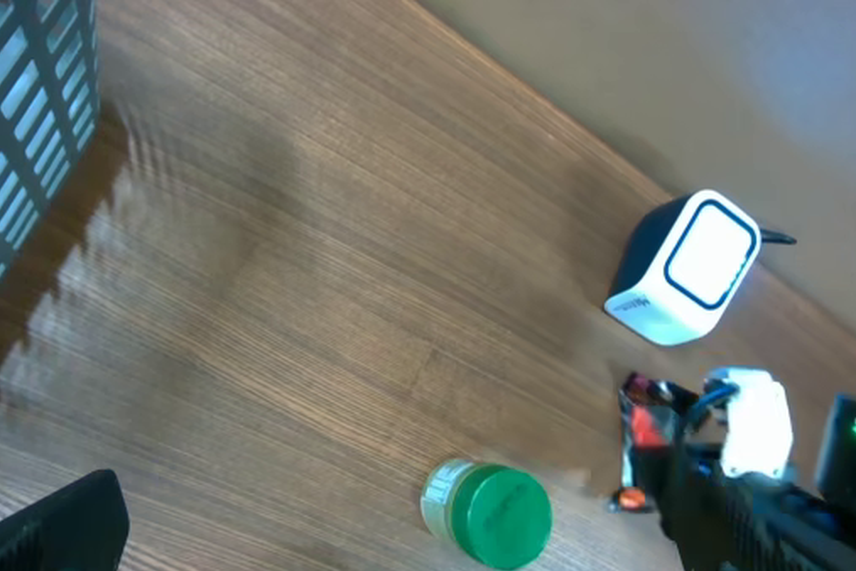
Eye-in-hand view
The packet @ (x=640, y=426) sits 17.1 inches from the gripper's fingertips.
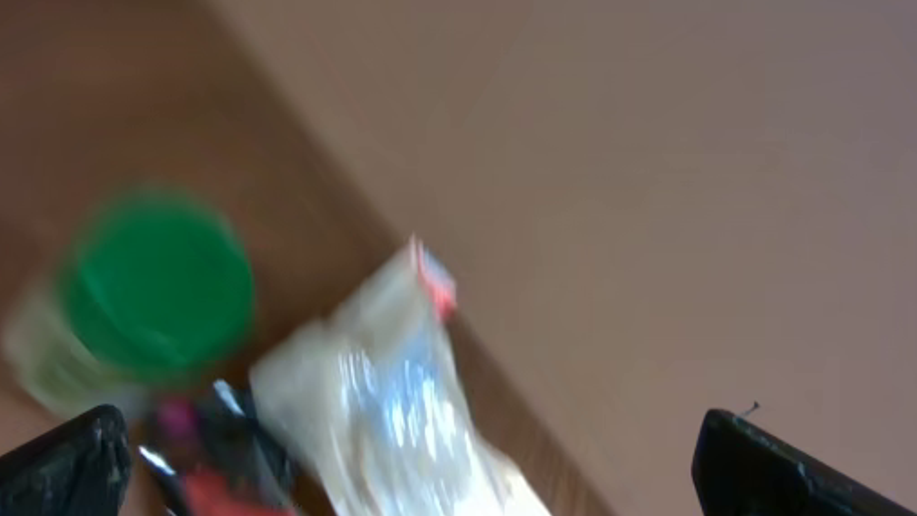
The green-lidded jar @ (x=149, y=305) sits 5.9 inches from the gripper's fingertips.
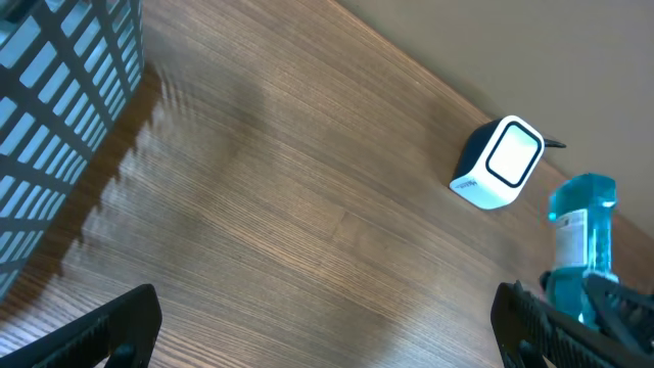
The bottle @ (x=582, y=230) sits 12.8 inches from the gripper's fingertips.
